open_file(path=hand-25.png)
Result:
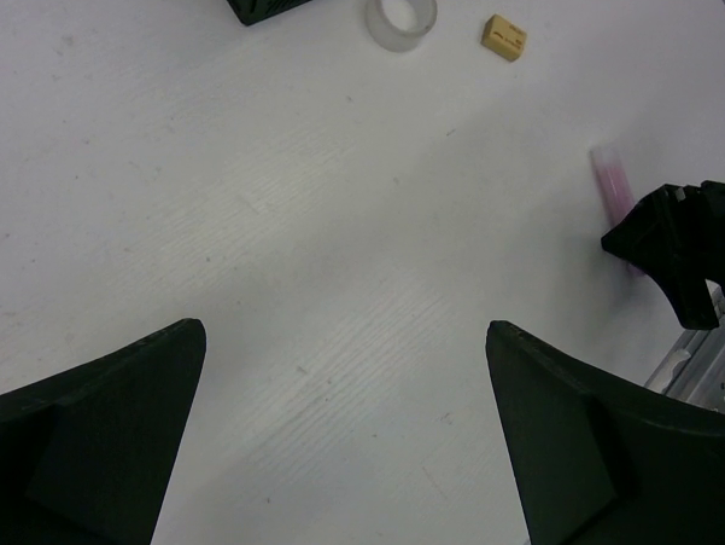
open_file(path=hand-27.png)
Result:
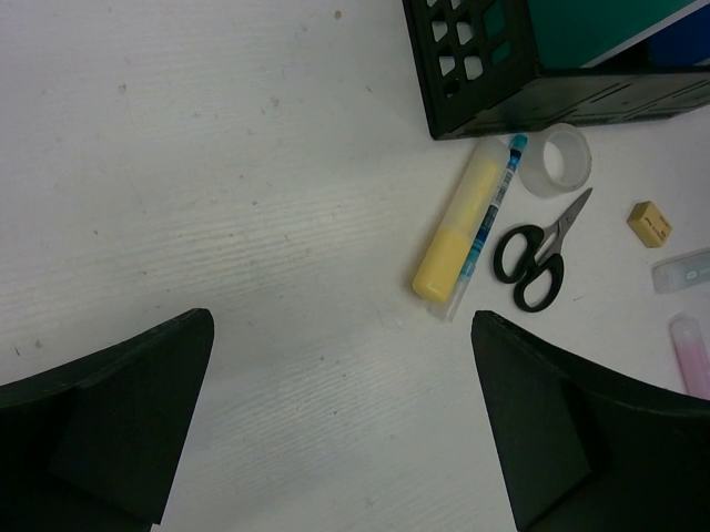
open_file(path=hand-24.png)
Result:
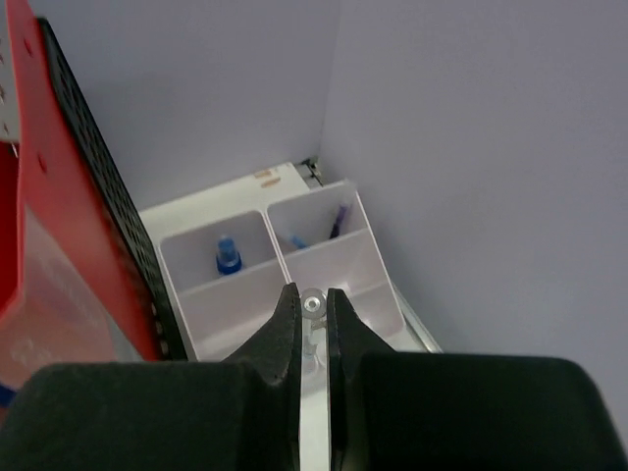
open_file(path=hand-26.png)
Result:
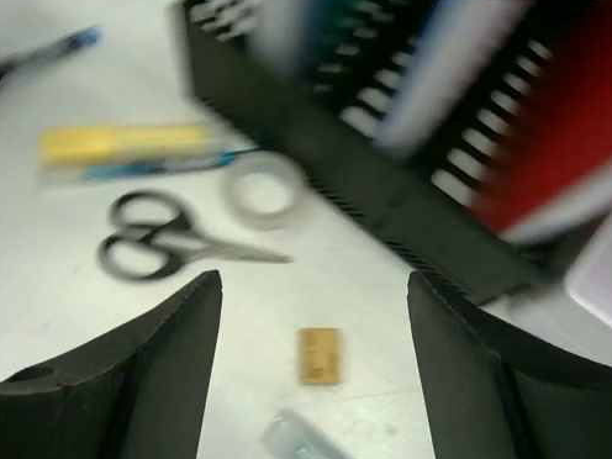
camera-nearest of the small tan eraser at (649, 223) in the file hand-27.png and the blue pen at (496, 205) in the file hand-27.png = blue pen
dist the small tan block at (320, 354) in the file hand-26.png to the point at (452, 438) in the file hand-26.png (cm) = 19.4
